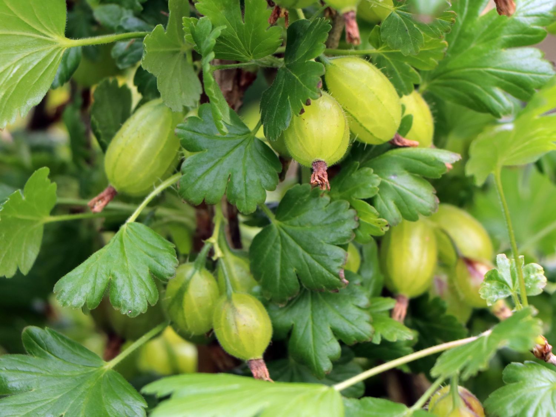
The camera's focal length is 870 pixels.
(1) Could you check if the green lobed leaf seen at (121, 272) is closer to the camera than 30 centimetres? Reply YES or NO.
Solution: YES
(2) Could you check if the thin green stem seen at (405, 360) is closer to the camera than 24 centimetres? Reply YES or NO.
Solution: YES
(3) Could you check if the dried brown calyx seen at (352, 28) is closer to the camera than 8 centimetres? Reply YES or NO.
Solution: NO
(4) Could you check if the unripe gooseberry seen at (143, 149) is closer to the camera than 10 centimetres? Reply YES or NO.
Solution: NO
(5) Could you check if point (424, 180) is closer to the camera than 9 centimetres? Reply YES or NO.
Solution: NO
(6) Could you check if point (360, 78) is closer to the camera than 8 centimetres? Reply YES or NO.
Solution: NO
